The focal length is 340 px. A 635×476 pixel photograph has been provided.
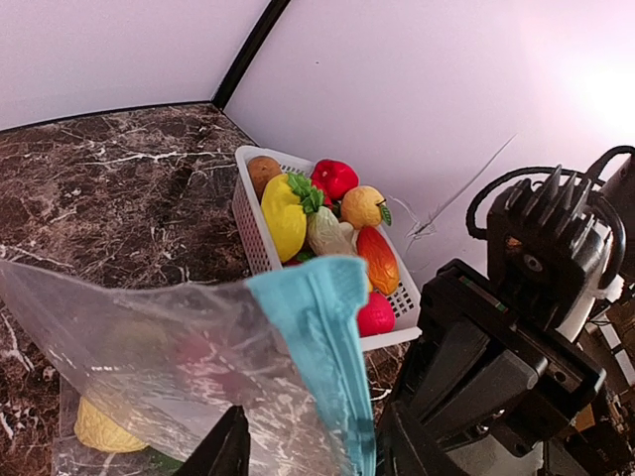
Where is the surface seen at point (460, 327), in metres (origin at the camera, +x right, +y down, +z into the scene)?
(0.066, 0.039, 0.136)

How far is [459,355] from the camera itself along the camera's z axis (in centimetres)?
12.7

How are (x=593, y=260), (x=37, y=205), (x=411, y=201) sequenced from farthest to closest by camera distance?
1. (x=411, y=201)
2. (x=37, y=205)
3. (x=593, y=260)

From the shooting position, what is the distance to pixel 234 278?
0.48 metres

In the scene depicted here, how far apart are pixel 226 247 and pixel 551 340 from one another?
45.3cm

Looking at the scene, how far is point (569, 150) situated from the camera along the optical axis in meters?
0.52

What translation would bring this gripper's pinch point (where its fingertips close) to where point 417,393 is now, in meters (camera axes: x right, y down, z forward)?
(0.042, 0.009, 0.032)

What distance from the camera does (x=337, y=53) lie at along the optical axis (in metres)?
0.68

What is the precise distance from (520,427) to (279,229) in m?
0.34

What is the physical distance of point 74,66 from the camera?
1.406ft

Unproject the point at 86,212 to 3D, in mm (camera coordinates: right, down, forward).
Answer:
(-299, -36, 390)

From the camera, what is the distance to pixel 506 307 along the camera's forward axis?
13.6 cm

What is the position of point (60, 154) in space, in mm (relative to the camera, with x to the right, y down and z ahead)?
(-382, -131, 414)

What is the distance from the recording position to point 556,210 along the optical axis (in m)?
0.07

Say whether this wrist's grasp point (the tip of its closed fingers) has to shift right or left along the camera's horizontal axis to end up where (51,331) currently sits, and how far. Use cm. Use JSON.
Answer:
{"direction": "left", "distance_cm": 26.6}

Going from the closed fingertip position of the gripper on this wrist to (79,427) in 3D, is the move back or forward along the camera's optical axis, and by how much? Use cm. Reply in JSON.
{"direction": "forward", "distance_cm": 11.8}

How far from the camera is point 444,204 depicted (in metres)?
0.69

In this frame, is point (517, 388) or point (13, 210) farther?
point (13, 210)

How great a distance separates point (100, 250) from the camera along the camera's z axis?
1.222 feet

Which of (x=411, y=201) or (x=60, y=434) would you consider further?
(x=411, y=201)

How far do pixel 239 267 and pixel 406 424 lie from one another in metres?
0.44

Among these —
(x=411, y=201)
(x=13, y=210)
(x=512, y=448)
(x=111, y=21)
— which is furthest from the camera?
(x=411, y=201)

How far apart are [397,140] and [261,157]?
32.9 cm

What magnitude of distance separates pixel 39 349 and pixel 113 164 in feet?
1.05

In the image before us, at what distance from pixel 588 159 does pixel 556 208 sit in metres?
0.67

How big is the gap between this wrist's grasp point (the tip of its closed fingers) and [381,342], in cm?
33.1

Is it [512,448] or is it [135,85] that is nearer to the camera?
[512,448]
